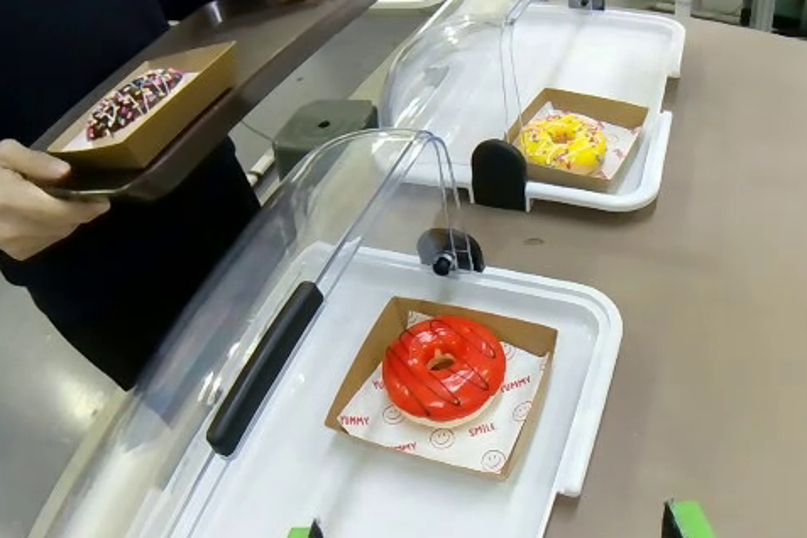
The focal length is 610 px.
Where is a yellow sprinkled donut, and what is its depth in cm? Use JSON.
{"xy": [560, 141], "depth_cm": 62.3}
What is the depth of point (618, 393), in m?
0.470
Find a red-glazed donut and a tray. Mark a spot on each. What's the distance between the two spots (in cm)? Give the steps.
Red-glazed donut: at (444, 369), depth: about 45.2 cm
Tray: at (230, 19), depth: about 52.6 cm
Offset across the image: about 41.4 cm
Depth offset = 52.6 - 45.2 = 7.4 cm
Total distance = sqrt(offset across the image^2 + depth offset^2) = sqrt(41.4^2 + 7.4^2) = 42.1 cm
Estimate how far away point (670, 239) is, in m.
0.564
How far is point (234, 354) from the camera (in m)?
0.300
